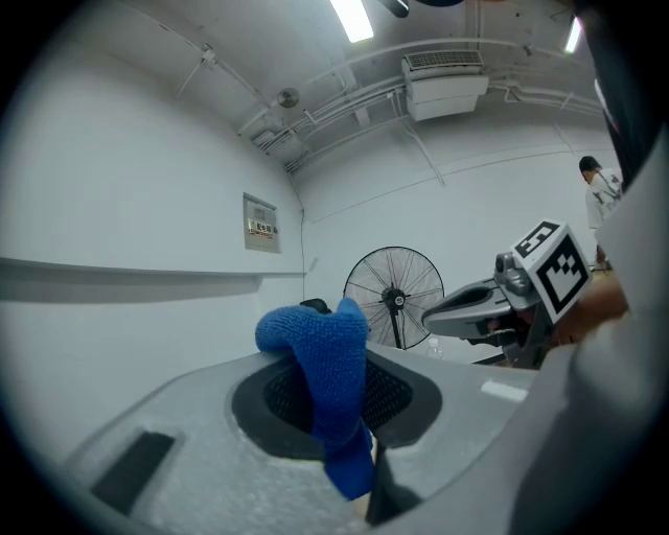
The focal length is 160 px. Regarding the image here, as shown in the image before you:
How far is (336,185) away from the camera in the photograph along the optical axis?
1968 millimetres

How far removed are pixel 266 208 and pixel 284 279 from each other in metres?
0.801

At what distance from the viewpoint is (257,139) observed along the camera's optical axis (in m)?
1.486

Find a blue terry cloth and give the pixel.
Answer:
(324, 366)

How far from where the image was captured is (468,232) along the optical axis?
135.2 centimetres

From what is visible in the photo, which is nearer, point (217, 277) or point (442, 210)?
point (217, 277)

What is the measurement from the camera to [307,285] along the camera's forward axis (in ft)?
6.613

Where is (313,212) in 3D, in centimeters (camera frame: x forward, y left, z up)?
(207.8, 29.0, 70.6)

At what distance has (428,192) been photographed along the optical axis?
153.2 centimetres

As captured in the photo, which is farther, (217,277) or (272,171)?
(272,171)

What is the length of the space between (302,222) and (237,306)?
1.412 metres

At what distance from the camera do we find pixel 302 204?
215.1 centimetres

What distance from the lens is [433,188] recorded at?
4.950 feet

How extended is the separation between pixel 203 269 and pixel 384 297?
1279 millimetres

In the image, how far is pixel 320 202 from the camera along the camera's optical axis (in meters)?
2.044

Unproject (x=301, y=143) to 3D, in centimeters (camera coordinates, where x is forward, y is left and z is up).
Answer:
(179.0, 43.9, 162.0)

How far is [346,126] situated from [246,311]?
265.7cm

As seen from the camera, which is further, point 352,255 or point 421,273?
point 352,255
